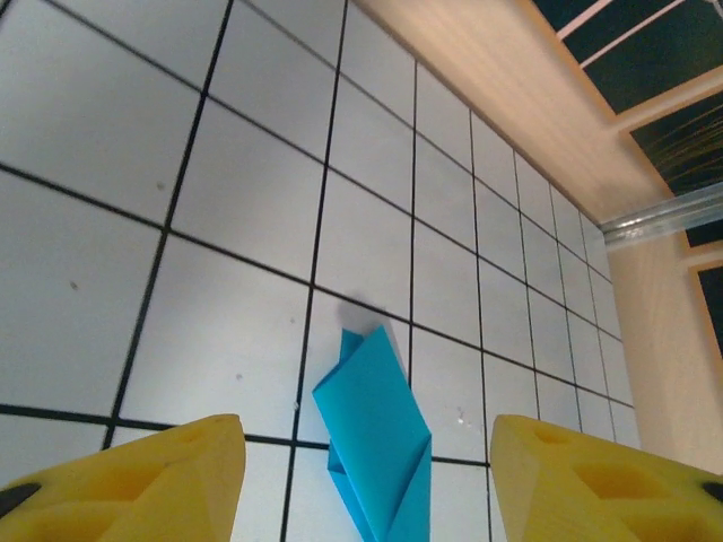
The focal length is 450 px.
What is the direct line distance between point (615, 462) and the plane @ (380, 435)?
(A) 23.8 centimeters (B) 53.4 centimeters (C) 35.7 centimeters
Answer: A
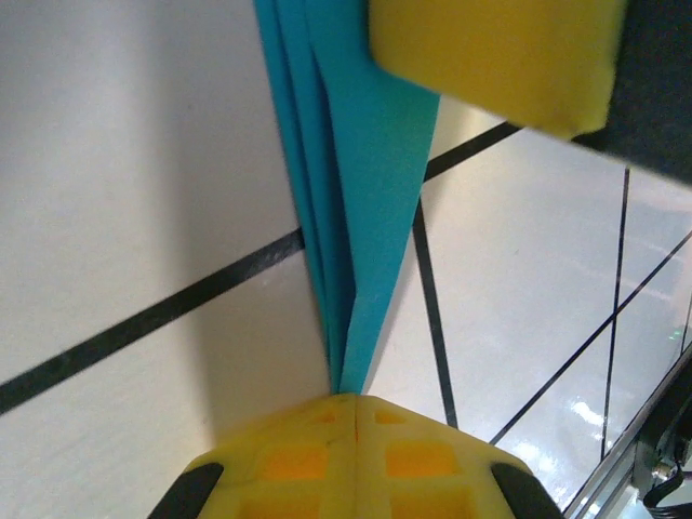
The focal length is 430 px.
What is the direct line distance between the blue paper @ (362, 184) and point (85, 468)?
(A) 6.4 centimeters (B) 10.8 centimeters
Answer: A
